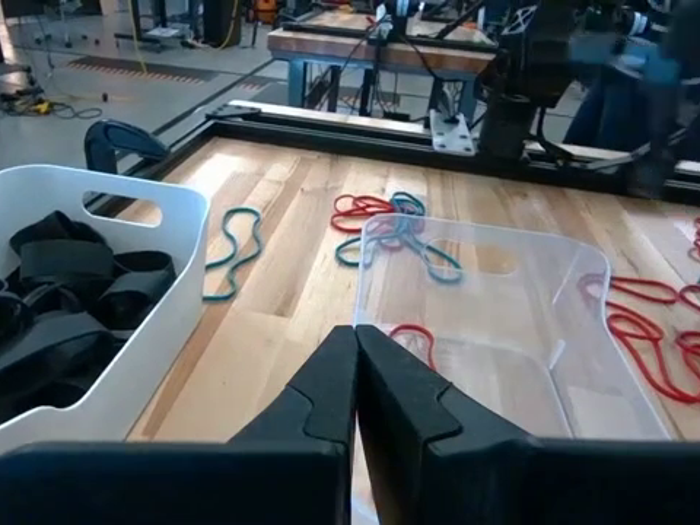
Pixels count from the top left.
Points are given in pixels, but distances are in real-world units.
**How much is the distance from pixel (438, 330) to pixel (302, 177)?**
26.7 cm

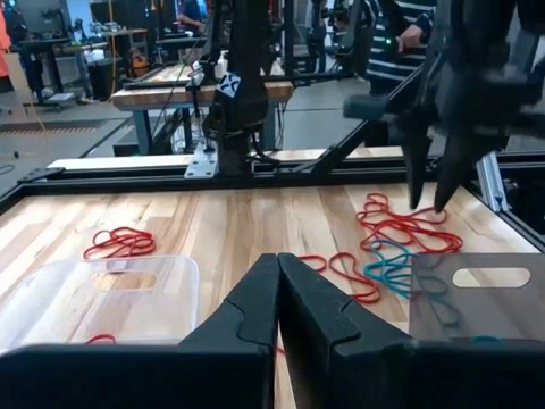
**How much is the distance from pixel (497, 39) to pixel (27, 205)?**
64.9 cm

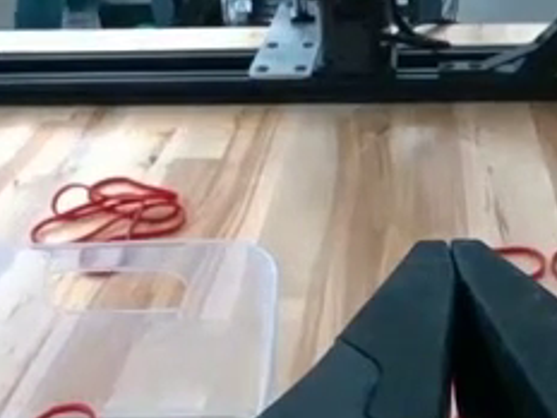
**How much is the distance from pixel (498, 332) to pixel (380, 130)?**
48.8 cm

